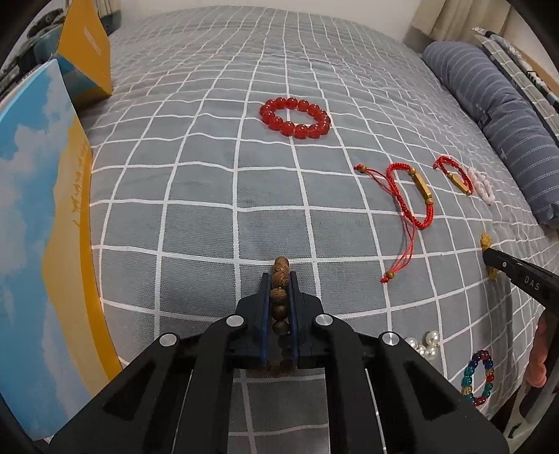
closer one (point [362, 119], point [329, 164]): Point [329, 164].
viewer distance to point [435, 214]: 6.6 inches.
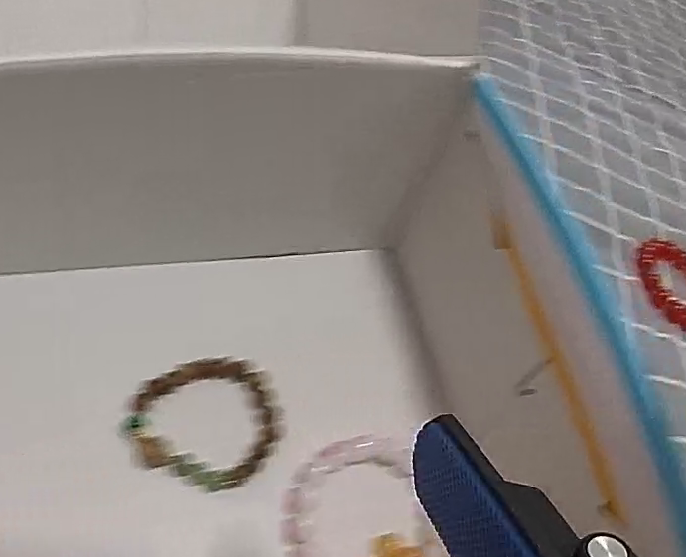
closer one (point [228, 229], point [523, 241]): Point [523, 241].
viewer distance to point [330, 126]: 9.5 inches.
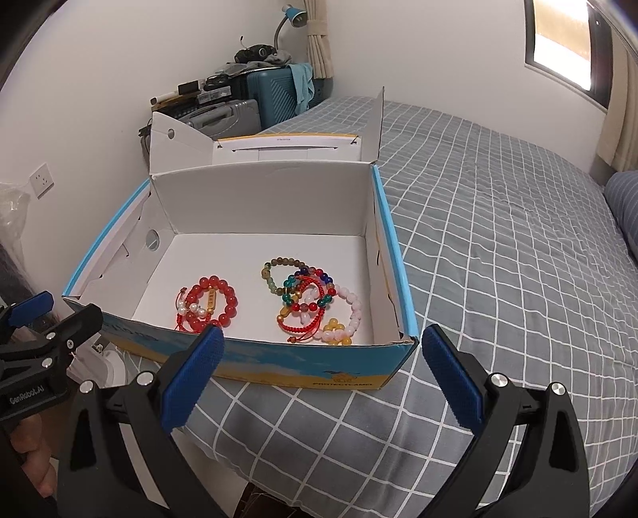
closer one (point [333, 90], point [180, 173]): Point [180, 173].
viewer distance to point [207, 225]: 14.2 inches.
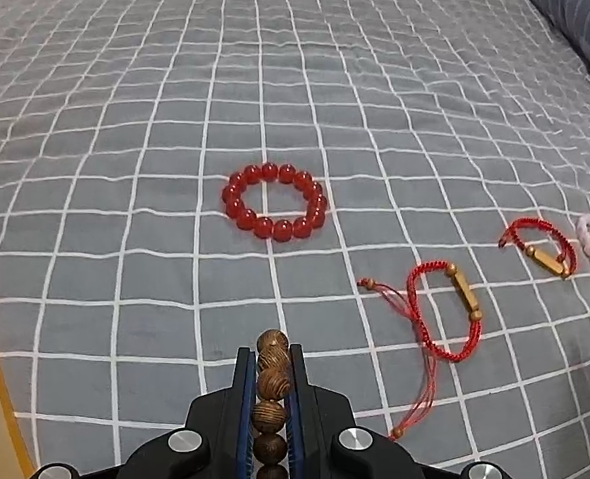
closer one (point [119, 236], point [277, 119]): Point [119, 236].
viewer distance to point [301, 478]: 2.6 inches.
